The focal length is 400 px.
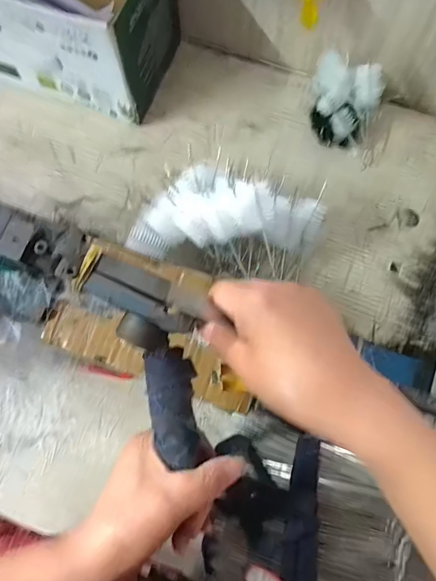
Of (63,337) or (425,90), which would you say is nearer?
(63,337)

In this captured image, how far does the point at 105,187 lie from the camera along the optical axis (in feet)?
1.578

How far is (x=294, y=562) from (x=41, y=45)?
556 mm

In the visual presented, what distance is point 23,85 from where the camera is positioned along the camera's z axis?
0.498 meters

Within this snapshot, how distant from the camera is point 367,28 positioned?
443 millimetres

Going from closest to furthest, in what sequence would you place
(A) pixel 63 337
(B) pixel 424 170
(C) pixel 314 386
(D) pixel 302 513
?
(C) pixel 314 386
(D) pixel 302 513
(A) pixel 63 337
(B) pixel 424 170

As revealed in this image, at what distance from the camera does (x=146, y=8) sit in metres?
0.414

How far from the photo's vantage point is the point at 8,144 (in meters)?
0.493

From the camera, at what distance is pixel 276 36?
490 millimetres

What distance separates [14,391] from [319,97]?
1.546ft

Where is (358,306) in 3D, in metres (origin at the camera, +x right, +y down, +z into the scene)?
(0.156, 0.018, 0.443)

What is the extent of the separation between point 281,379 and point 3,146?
469 millimetres

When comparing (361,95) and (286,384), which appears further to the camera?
(361,95)

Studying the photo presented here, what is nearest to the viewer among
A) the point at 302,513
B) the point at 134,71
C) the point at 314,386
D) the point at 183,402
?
the point at 314,386

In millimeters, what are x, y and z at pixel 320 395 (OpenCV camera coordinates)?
(54, 55, 209)

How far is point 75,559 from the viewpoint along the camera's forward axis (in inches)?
9.95

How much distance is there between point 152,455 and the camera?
280 mm

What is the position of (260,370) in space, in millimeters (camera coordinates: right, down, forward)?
(24, 46, 227)

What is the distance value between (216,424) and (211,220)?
209mm

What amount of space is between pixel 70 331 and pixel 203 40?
0.419m

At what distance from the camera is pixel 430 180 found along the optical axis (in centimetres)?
48.1

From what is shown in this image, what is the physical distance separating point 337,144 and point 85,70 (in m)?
0.301

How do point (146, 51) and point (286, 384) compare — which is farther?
point (146, 51)
